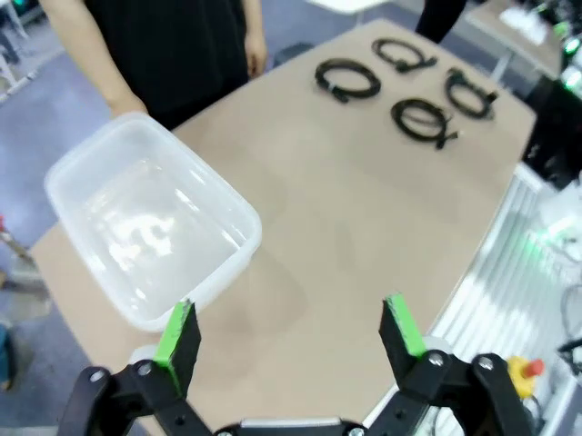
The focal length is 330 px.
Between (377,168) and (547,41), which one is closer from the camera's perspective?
(377,168)

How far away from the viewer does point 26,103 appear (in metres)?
1.958

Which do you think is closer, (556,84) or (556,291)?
(556,291)

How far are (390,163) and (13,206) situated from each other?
6.933ft

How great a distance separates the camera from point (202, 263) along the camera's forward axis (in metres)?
0.495

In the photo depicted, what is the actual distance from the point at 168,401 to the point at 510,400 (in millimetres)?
98

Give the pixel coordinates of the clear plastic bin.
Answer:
(150, 219)

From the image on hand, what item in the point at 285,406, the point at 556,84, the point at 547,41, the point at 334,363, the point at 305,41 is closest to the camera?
the point at 285,406

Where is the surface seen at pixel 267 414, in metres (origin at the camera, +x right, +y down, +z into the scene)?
(-0.031, 0.261, 0.399)

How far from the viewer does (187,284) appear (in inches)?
18.80

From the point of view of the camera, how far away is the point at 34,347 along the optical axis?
3.786 feet

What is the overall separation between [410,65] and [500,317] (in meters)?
0.672

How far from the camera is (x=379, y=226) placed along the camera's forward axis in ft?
1.810

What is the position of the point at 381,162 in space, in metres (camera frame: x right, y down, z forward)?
(0.178, -0.121, 0.621)

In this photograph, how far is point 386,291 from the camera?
497mm

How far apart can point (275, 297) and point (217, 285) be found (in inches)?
4.36

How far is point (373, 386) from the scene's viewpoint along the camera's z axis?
0.426m

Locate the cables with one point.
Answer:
(347, 79)

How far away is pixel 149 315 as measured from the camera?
1.458ft
